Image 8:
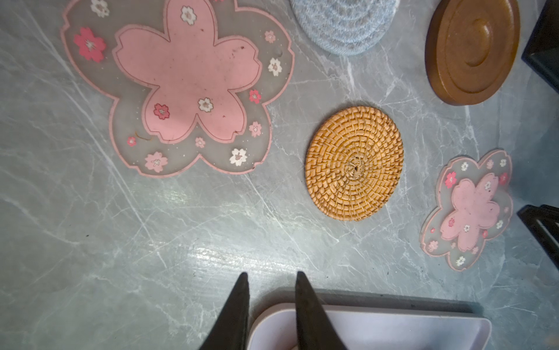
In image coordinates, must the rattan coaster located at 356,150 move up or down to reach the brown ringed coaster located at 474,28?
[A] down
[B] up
[B]
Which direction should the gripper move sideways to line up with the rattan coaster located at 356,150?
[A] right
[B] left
[A]
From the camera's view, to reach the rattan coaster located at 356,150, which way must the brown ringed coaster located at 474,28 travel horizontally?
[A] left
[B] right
[A]
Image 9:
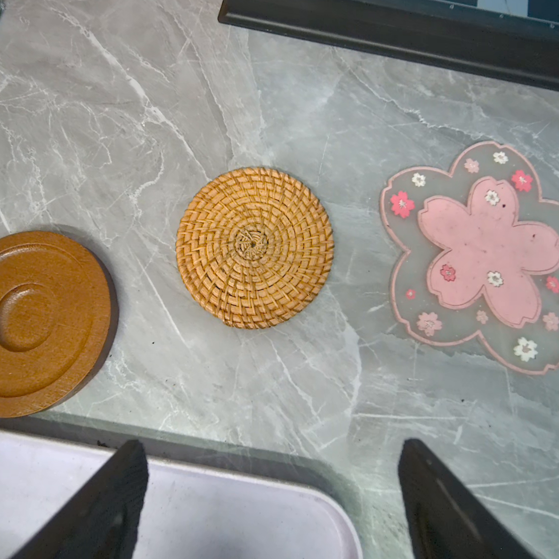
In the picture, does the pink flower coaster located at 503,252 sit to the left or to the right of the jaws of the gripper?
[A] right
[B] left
[A]
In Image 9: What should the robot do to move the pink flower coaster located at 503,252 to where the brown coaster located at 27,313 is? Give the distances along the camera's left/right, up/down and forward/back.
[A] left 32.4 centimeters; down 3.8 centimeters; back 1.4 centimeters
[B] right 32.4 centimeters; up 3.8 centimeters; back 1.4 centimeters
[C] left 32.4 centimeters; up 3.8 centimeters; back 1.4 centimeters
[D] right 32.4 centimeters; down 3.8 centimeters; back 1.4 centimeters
[A]
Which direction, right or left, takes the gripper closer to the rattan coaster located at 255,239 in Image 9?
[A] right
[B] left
[B]
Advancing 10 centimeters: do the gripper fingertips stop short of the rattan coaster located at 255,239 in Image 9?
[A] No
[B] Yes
[B]
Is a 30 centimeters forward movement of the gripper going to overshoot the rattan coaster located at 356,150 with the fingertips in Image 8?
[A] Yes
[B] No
[A]
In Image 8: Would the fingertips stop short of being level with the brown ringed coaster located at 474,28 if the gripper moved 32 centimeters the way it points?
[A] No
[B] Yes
[A]
